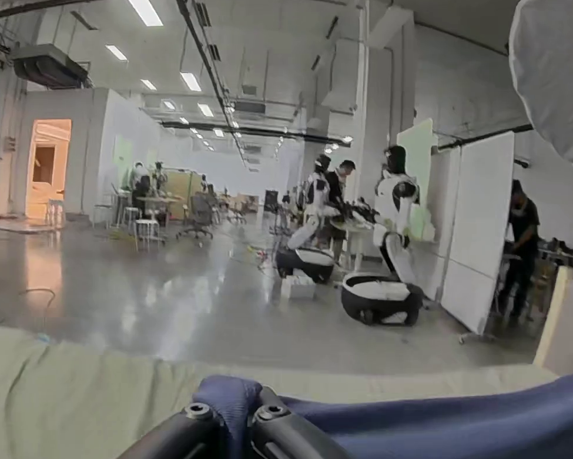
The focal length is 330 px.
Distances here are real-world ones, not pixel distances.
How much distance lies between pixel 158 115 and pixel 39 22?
3.59 metres

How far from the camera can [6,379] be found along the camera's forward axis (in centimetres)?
53.7

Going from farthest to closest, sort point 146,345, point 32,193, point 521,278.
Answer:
point 32,193
point 521,278
point 146,345

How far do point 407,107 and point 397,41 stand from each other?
1.32 metres

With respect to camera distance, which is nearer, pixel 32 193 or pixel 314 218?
pixel 314 218

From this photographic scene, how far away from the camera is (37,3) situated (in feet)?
11.07

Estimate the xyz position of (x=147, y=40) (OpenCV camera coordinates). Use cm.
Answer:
(-287.7, -418.3, 612.4)

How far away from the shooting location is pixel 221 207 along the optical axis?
648.3 cm

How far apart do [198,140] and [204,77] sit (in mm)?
1479

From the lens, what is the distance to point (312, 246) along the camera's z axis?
427.0 cm

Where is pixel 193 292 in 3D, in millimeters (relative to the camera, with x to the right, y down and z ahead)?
(-889, 606, 3104)

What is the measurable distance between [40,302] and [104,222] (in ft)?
14.24

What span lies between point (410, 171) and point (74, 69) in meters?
6.38

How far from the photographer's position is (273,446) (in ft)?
0.24

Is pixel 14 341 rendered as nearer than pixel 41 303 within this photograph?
Yes

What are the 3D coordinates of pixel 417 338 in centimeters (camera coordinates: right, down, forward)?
(109.6, 87.2, 254.8)

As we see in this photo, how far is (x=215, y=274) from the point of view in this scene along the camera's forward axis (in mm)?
3890

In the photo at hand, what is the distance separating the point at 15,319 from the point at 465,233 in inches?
153.08

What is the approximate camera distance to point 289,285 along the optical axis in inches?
129.49

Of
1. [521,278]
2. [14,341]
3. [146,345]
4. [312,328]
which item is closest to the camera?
[14,341]

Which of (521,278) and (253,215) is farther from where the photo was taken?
(253,215)

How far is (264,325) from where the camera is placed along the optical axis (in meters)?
2.54

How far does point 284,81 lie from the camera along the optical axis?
24.184 feet
